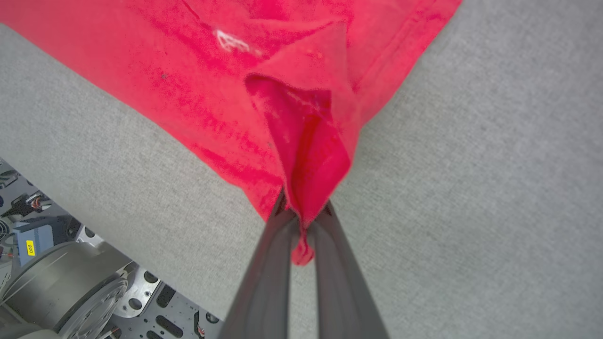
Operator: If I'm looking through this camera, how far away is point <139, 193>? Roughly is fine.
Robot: about 16 cm
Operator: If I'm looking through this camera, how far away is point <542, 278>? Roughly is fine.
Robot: about 14 cm
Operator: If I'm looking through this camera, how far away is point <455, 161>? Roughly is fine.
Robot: about 13 cm
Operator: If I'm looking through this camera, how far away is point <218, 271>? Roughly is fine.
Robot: about 17 cm
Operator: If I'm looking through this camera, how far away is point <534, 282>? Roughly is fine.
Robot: about 14 cm
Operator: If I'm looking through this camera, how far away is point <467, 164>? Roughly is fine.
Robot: about 13 cm
